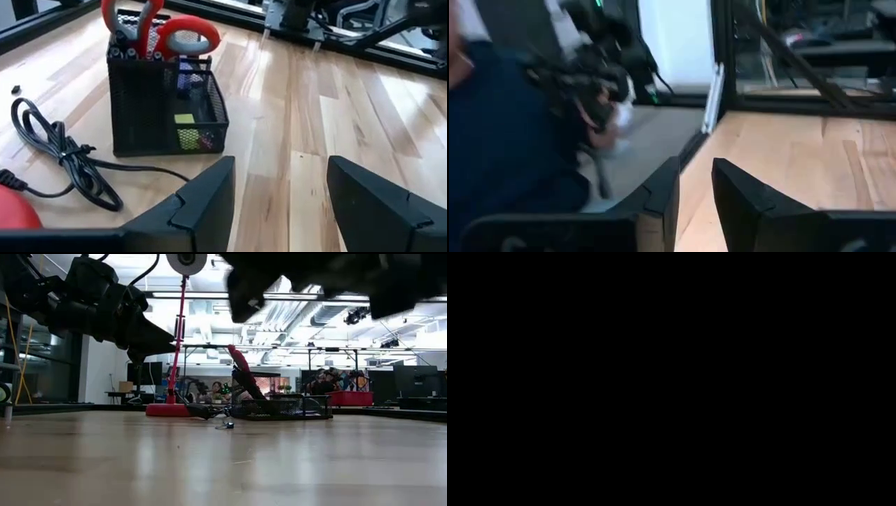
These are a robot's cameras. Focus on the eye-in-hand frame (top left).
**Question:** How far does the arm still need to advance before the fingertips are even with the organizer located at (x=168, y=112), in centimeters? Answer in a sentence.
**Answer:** The along-axis distance from the fingertips to the organizer located at (x=168, y=112) works out to 14.7cm.

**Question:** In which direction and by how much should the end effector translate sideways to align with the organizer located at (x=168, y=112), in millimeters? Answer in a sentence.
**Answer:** The side offset from the fingertips to the organizer located at (x=168, y=112) works out to 90mm to the left.

